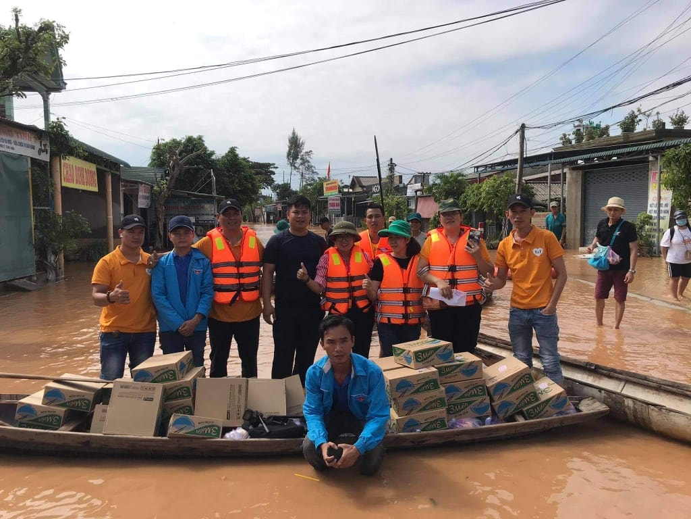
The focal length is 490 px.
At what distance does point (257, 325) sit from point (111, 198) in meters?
15.4

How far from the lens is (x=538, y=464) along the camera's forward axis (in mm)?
3523

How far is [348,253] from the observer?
4230 mm

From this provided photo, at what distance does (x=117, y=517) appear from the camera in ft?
9.70

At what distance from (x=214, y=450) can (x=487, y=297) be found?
734cm

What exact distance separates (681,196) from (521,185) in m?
8.85

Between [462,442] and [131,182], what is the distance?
781 inches

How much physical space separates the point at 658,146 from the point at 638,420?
14361 millimetres

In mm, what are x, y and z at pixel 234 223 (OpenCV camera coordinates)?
(-957, -311, 4262)

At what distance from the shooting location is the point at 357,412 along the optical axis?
11.1 ft

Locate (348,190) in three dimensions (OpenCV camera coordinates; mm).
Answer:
(334, -7609, 54375)

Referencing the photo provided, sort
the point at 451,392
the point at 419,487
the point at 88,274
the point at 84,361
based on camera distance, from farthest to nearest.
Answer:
the point at 88,274 → the point at 84,361 → the point at 451,392 → the point at 419,487

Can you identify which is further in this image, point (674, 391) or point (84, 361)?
point (84, 361)

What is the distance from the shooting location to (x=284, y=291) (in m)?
4.24

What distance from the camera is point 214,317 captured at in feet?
14.0

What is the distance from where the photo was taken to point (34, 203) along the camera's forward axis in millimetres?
12000

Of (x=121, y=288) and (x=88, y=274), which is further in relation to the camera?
(x=88, y=274)

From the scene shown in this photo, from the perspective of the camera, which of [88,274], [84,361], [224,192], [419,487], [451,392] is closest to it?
[419,487]

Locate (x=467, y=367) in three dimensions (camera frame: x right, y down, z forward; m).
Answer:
(0.95, 0.83, 3.82)

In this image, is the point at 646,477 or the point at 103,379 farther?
the point at 103,379

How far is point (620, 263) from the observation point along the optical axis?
6.50 metres

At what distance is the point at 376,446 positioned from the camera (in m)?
3.25

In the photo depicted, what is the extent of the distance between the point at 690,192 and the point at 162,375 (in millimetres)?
11849
